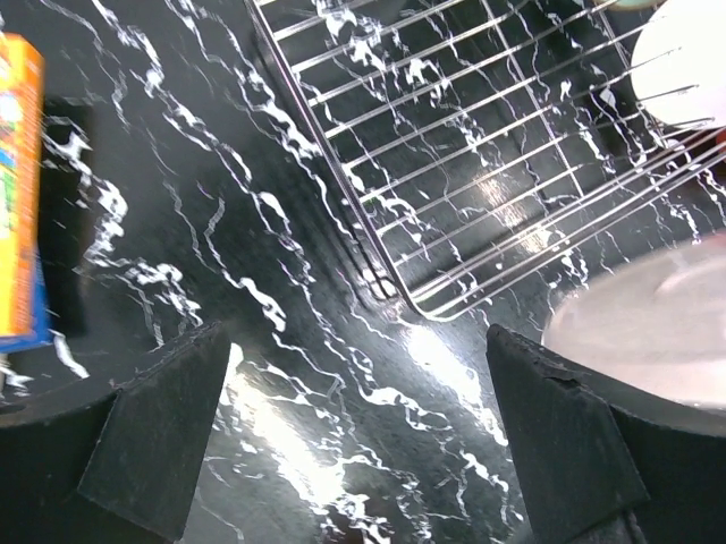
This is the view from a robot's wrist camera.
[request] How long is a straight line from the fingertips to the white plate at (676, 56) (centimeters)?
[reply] 41.2
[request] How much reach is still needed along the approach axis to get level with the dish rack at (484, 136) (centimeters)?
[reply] 28.5
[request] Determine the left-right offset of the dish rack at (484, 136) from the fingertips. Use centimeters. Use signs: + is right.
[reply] 11.2
